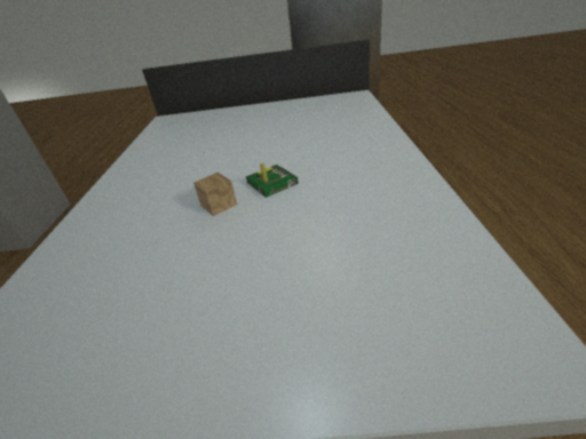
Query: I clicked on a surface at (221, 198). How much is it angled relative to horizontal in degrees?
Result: 90
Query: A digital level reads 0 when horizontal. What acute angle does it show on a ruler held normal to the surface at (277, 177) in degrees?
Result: 89
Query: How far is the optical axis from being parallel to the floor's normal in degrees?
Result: 54
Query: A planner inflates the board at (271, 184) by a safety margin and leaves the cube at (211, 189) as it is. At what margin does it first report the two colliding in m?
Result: 0.042
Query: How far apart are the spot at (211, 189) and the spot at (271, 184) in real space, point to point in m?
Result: 0.098
